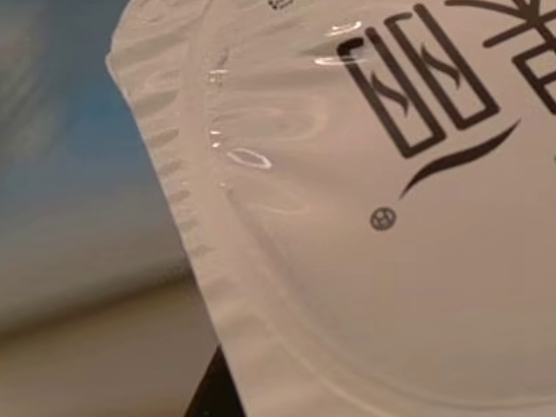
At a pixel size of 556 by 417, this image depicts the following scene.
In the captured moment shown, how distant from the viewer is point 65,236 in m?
0.53

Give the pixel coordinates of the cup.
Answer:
[548,142]

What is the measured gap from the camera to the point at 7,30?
587 millimetres

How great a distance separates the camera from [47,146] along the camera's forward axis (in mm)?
620

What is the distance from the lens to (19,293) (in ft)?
1.72
